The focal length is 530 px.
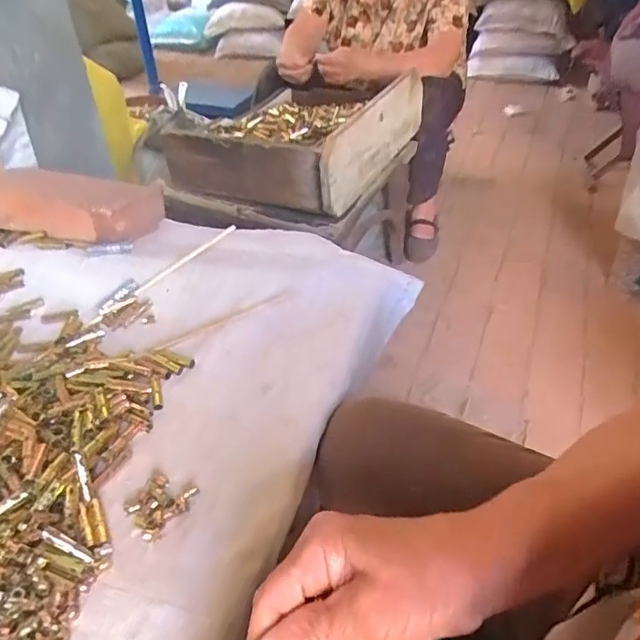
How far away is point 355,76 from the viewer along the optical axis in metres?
1.229

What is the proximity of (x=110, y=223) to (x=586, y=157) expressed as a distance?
6.272 feet

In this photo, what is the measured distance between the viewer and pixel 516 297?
145.4 centimetres

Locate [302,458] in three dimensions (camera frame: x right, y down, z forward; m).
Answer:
(-0.014, 0.109, 0.415)

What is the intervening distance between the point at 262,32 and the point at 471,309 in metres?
1.776

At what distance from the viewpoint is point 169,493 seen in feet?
1.294

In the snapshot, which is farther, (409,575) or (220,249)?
(220,249)

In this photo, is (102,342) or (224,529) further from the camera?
(102,342)

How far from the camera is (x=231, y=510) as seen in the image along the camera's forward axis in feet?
1.247

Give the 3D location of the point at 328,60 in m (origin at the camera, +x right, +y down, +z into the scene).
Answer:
(0.019, -0.575, 1.183)

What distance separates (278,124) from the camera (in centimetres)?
101.1

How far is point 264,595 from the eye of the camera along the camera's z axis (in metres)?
0.260

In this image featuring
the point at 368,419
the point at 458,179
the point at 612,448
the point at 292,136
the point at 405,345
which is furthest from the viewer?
the point at 458,179

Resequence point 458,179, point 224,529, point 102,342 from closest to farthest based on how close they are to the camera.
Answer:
point 224,529 < point 102,342 < point 458,179

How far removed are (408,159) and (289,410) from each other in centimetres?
97.6

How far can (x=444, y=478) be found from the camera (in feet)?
1.322

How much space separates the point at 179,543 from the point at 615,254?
4.627ft

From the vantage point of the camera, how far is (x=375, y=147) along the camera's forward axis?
1117mm

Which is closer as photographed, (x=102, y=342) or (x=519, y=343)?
(x=102, y=342)

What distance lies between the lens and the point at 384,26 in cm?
138.2

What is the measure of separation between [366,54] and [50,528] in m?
1.174

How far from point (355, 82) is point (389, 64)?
0.337 ft

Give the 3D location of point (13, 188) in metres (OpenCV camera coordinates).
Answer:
(-0.378, -0.162, 0.655)
